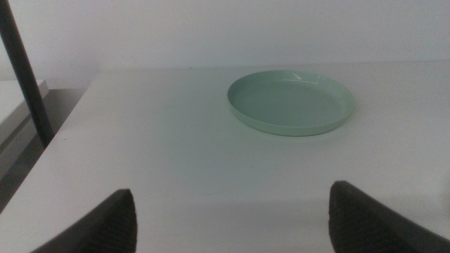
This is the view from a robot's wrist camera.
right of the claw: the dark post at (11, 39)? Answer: no
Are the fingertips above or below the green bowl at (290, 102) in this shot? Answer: below
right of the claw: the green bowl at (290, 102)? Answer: yes
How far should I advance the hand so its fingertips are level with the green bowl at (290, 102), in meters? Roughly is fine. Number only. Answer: 0.38
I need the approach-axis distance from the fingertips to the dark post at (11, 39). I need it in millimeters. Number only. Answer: 270
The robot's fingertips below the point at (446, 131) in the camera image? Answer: yes
